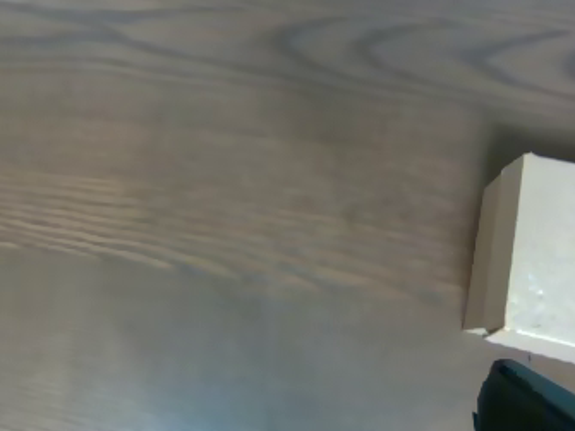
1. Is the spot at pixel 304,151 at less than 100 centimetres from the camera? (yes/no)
yes
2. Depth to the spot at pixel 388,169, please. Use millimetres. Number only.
554
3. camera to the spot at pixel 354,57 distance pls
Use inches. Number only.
23.0
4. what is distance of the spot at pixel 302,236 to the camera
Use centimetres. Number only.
53.7
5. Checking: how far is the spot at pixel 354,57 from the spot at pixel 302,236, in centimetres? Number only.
19.6
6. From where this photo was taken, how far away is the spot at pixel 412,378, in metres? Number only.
0.508
